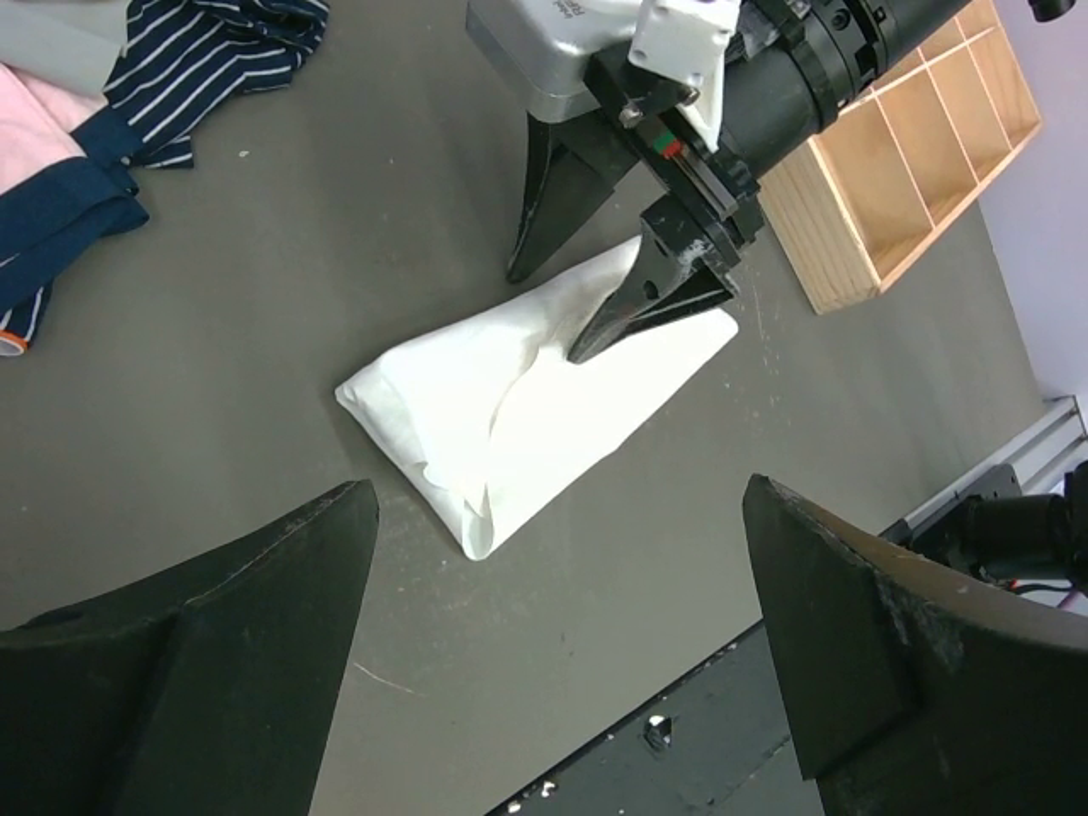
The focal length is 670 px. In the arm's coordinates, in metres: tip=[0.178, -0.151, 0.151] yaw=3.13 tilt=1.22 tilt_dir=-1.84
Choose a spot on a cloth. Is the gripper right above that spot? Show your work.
Cloth: pixel (478, 407)
Where the gripper would land: (360, 535)
Gap right in the image ≈ 0.046 m
Gap up in the image ≈ 0.058 m
Image right, in the arm's axes = (cos(yaw), sin(yaw)) = (cos(3.13), sin(3.13)) = (-1.000, 0.012)
Image up, in the arm's axes = (-sin(yaw), cos(yaw)) = (-0.012, -1.000)
Move = gap right × image right + gap up × image up = 0.046 × (-1.000, 0.012) + 0.058 × (-0.012, -1.000) = (-0.047, -0.057) m
Target = tip + move = (0.178, -0.151) + (-0.047, -0.057) = (0.131, -0.208) m
Length of the move = √((-0.047)² + (-0.057)²) = 0.074 m
Lined up (within 0.02 m)? 0.074 ≥ 0.02, so no
